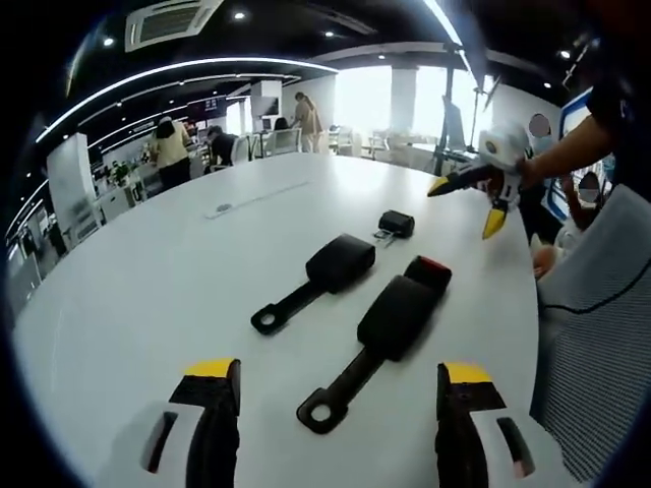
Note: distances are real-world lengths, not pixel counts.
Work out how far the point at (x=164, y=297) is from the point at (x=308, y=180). 46.0 centimetres.
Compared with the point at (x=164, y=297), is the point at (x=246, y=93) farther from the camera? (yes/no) Yes.
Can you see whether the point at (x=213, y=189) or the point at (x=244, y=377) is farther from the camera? The point at (x=213, y=189).
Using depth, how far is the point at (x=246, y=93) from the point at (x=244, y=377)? 651.7 centimetres.
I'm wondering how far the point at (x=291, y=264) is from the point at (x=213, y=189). 47.3 centimetres.
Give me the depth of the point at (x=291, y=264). 25.5 centimetres.
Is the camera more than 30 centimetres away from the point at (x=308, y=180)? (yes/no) Yes.
